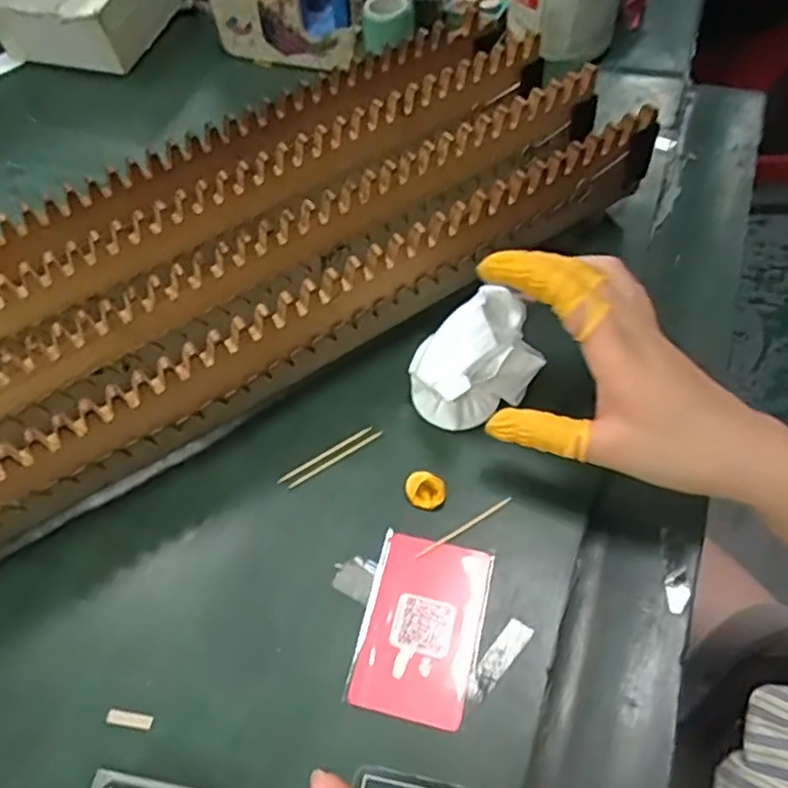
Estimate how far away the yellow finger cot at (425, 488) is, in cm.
36.2
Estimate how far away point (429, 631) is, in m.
0.33
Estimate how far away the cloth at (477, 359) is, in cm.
37.8
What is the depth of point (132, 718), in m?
0.32
